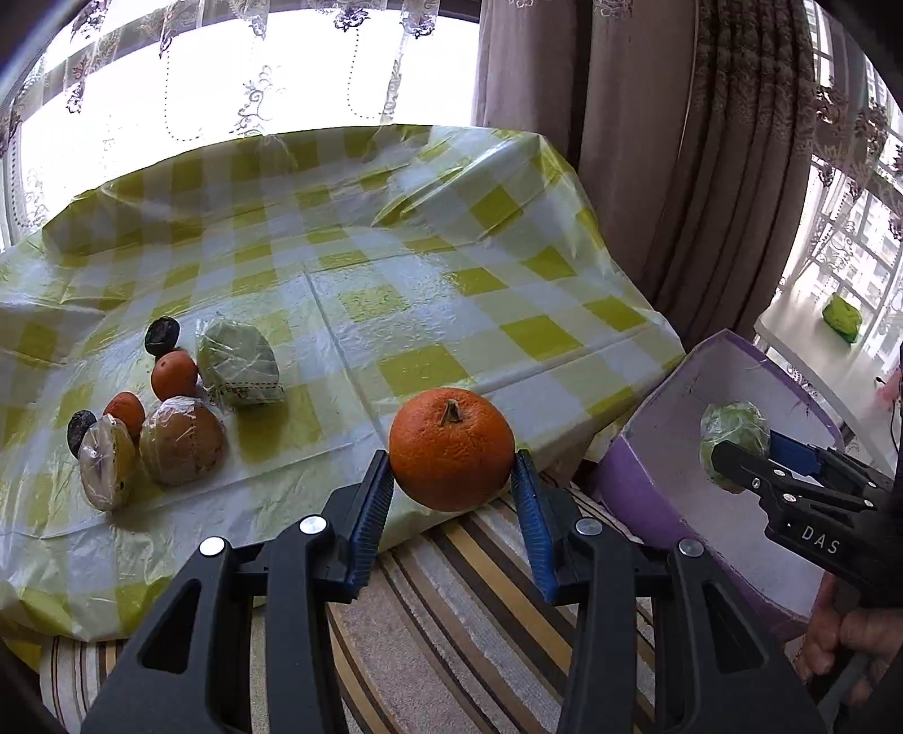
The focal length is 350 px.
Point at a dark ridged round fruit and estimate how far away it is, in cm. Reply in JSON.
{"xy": [161, 337], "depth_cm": 23.1}
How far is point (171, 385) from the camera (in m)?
0.187
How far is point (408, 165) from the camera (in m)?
0.526
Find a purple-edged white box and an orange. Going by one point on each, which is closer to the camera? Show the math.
Purple-edged white box: at (666, 500), depth ≈ 17.5 cm
Orange: at (450, 439), depth ≈ 10.5 cm
Compare the depths: 10.5 < 17.5
Answer: orange
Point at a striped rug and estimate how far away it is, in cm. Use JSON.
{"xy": [450, 641], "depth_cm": 12.4}
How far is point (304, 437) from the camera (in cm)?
19.9
